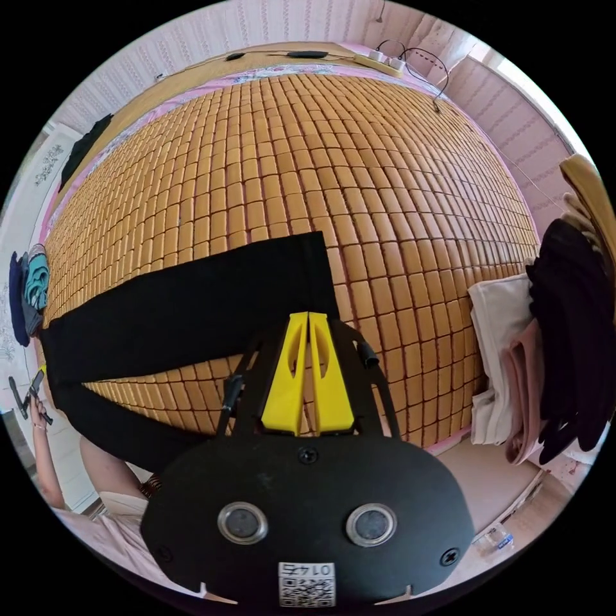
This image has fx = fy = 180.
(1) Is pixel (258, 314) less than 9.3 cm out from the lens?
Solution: No.
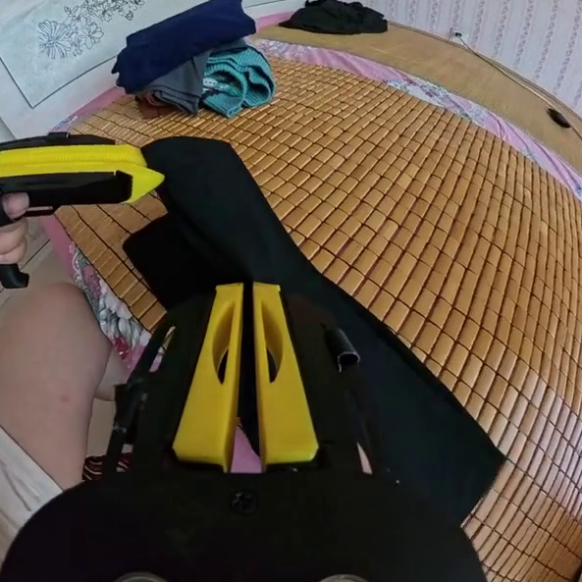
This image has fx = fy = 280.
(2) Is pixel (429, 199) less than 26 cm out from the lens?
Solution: No.
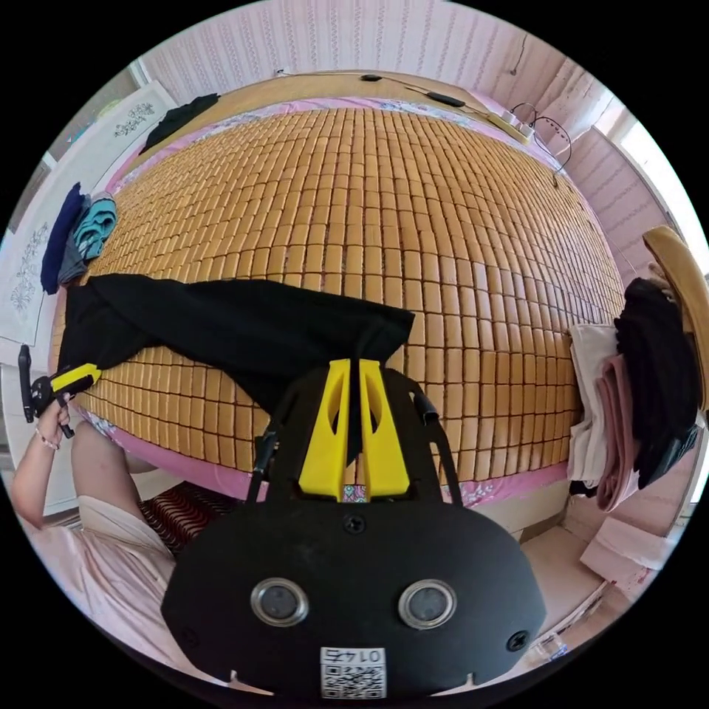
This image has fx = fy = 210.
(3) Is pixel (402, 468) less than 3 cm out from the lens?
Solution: No.
